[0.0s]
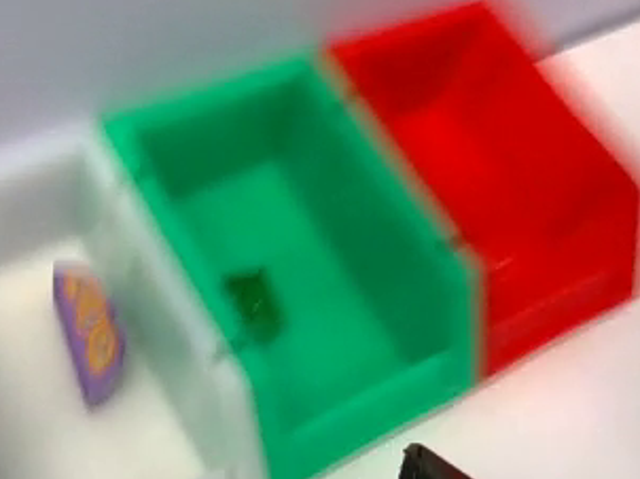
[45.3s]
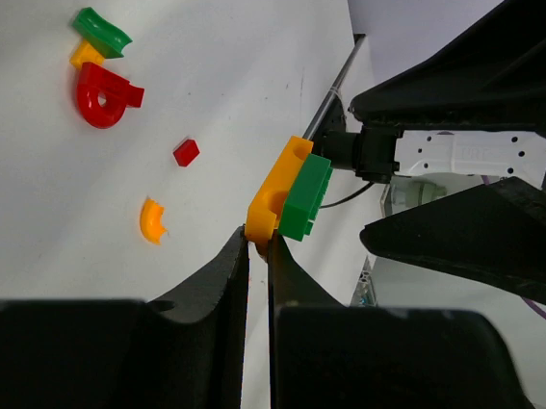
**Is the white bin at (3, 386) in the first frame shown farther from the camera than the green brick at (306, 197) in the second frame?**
yes

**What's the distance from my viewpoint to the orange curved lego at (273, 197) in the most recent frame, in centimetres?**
12.7

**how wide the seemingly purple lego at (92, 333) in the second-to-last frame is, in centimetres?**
2.6

